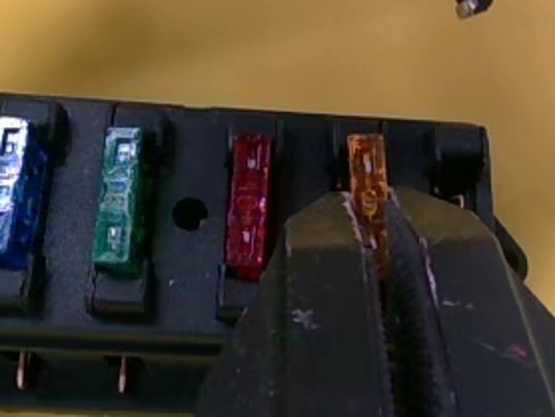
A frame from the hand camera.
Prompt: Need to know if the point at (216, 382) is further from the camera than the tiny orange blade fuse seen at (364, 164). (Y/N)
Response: N

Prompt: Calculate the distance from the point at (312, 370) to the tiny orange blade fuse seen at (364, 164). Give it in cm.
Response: 5.1 centimetres

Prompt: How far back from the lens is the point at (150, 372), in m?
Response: 0.115 metres

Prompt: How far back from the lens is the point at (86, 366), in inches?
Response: 4.5 inches

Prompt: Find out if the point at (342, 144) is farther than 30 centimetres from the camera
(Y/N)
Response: N

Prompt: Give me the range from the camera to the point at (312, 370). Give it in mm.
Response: 63 millimetres

